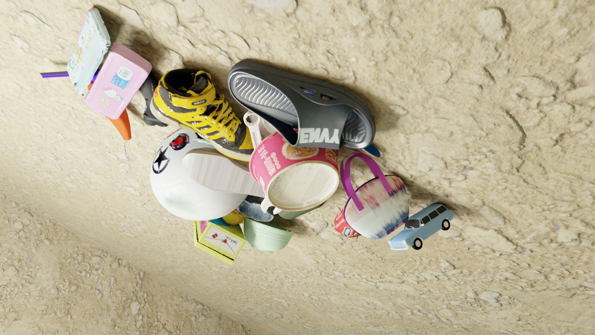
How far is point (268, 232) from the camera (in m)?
1.185
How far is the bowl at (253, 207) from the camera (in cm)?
113.4
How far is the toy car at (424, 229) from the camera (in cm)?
85.7
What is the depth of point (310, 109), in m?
0.658
